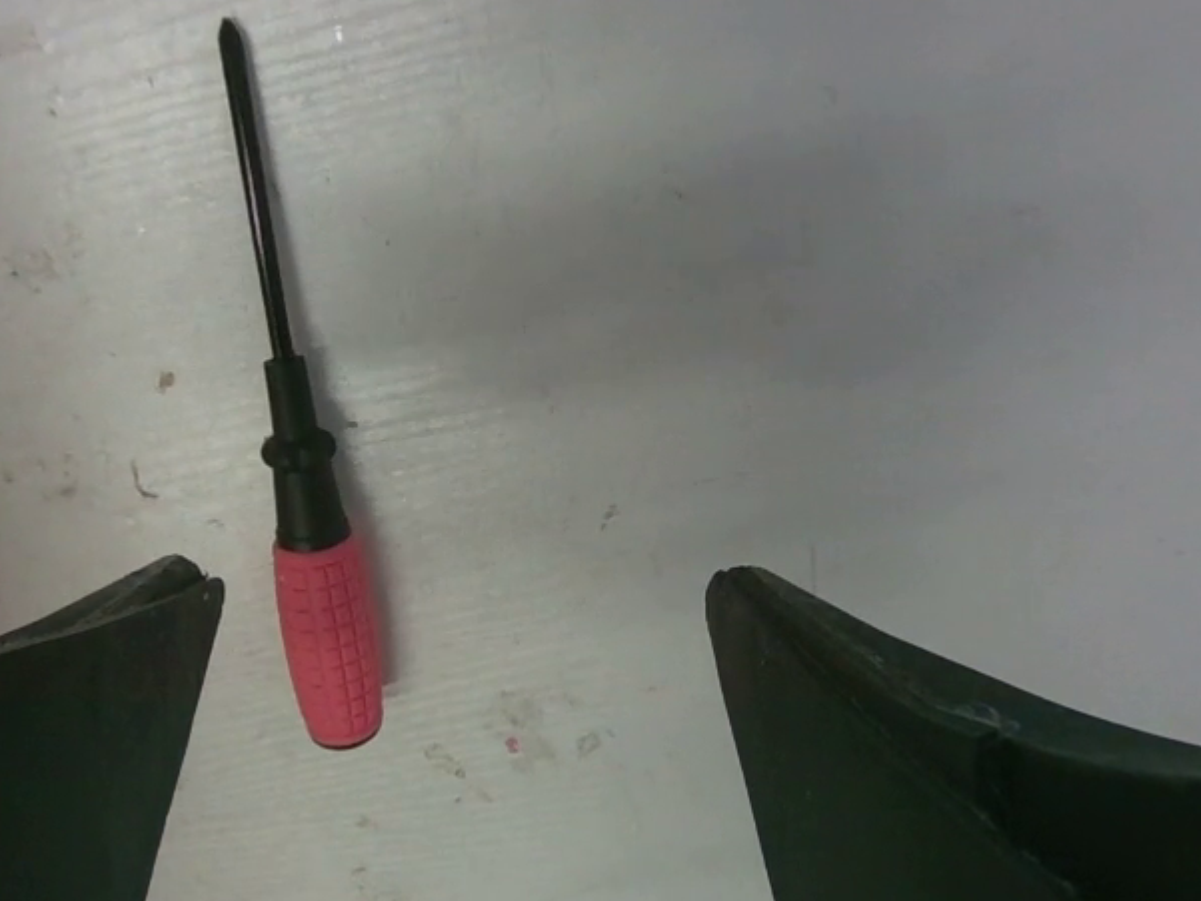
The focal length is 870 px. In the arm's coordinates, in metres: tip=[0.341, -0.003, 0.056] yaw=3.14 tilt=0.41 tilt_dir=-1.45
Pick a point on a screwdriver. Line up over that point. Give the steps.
Screwdriver: pixel (324, 600)
Where the gripper would land: (472, 439)
Error right in the image ≈ -0.033 m
Error up in the image ≈ -0.033 m
Image right, in the arm's axes = (cos(yaw), sin(yaw)) = (cos(3.14), sin(3.14)) = (-1.000, 0.002)
Image up, in the arm's axes = (-sin(yaw), cos(yaw)) = (-0.002, -1.000)
Move = error right * image right + error up * image up = -0.033 * (-1.000, 0.002) + (-0.033) * (-0.002, -1.000) = (0.033, 0.033) m
New position = tip + move = (0.341, -0.003) + (0.033, 0.033) = (0.374, 0.030) m
Distance to move = sqrt(0.033^2 + 0.033^2) = 0.047 m
Lined up before the move (within 0.02 m)? 0.047 >= 0.02, so no
